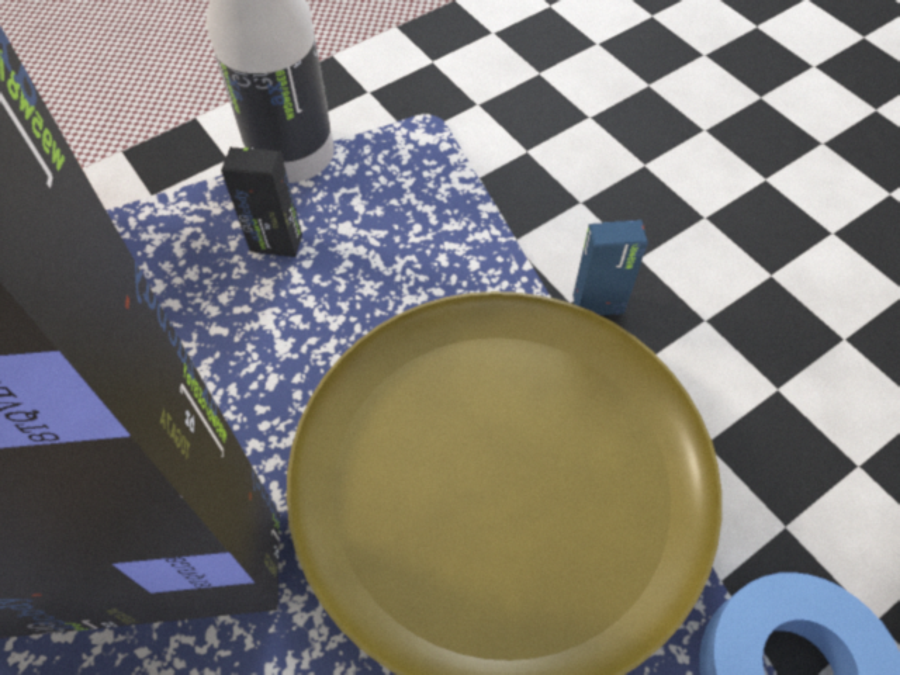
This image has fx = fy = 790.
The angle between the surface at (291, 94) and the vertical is 0 deg.
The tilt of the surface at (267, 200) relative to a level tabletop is 90 deg.
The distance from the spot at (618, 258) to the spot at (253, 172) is 15.8 centimeters.
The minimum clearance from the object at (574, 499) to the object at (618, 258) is 0.8 centimeters.
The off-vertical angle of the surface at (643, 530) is 90 deg.
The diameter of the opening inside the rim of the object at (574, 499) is 16.5 centimeters.
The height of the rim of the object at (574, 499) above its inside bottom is 1.4 centimeters.
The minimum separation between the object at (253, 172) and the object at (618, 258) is 13.5 centimeters.
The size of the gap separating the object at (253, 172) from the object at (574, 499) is 6.7 centimeters.
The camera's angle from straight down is 31 deg.
